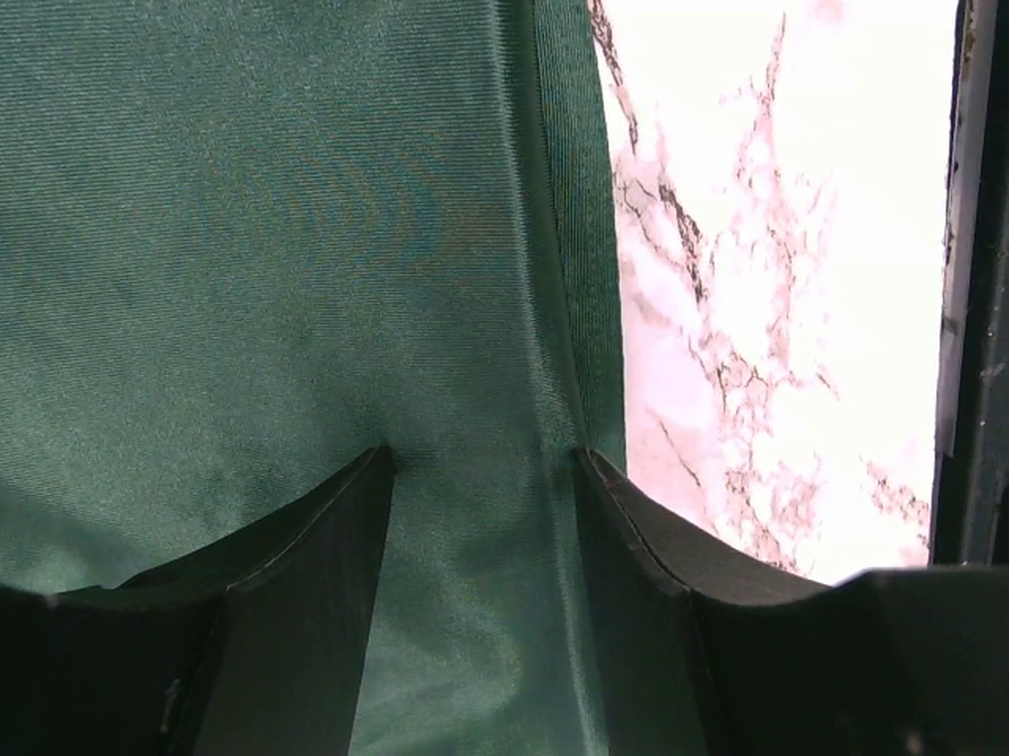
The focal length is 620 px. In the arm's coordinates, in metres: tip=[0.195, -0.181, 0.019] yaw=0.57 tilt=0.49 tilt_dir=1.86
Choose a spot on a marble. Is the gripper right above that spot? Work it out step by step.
Marble: pixel (779, 129)
Going straight down, the gripper lands at: (481, 460)
Error right in the image ≈ 0.070 m
Error up in the image ≈ 0.074 m
Image right, in the arm's axes = (cos(yaw), sin(yaw)) = (cos(0.57), sin(0.57)) = (0.842, 0.540)
Image up, in the arm's axes = (-sin(yaw), cos(yaw)) = (-0.540, 0.842)
Move = error right × image right + error up × image up = 0.070 × (0.842, 0.540) + 0.074 × (-0.540, 0.842) = (0.019, 0.100) m
Target = tip + move = (0.195, -0.181) + (0.019, 0.100) = (0.214, -0.081) m
Length of the move = √(0.019² + 0.100²) = 0.102 m
Lined up (within 0.02 m)? 0.102 ≥ 0.02, so no
